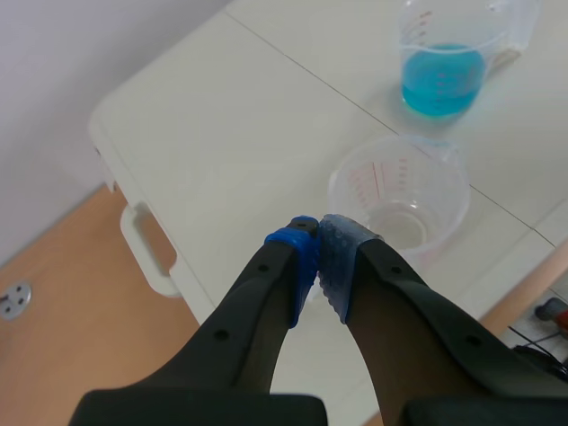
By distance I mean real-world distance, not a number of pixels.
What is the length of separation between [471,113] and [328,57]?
183mm

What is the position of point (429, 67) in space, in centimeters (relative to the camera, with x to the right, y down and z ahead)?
(12.7, -12.7, 30.8)

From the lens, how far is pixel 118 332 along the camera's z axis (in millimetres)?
599

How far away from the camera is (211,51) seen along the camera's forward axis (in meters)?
0.50

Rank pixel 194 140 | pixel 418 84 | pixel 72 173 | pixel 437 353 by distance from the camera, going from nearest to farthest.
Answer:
pixel 437 353 → pixel 418 84 → pixel 194 140 → pixel 72 173

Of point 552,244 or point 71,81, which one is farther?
point 71,81

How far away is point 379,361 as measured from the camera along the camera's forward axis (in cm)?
9.2

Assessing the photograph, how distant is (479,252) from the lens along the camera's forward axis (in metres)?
0.29

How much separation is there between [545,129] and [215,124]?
1.136 ft

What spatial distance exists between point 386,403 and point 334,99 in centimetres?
36.4

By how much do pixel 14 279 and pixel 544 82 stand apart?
92.1cm

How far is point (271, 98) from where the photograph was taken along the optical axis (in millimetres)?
431

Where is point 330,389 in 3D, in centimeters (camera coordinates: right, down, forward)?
(3.6, 13.8, 27.1)

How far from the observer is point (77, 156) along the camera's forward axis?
699 mm

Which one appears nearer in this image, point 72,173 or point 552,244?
point 552,244

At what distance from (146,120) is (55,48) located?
252 mm

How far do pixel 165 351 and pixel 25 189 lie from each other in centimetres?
42.1

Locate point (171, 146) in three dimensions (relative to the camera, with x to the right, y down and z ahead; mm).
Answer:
(-139, -83, 439)

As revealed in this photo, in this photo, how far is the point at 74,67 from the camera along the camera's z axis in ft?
1.98

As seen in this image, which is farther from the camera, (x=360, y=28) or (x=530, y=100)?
(x=360, y=28)

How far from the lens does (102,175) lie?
2.492ft

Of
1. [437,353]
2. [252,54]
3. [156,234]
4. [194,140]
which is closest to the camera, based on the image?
[437,353]

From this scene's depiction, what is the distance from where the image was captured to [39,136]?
633 mm
